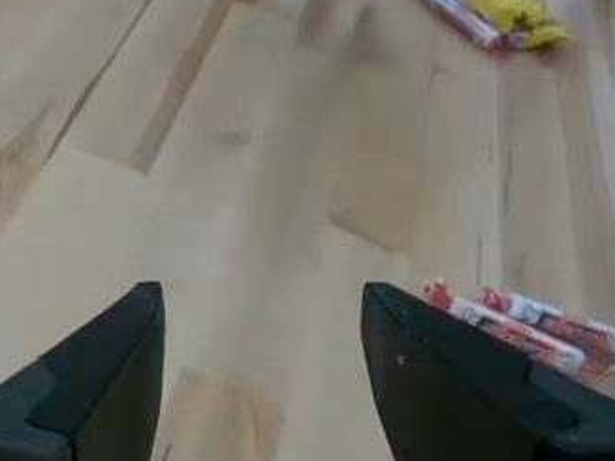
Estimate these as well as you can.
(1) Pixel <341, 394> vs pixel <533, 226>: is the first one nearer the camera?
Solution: Yes
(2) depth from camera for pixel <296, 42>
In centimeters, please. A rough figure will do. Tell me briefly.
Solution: 37 cm from the camera.
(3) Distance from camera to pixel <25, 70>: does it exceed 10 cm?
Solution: Yes
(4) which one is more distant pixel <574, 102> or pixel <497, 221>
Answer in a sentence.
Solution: Pixel <574, 102> sits farther back.
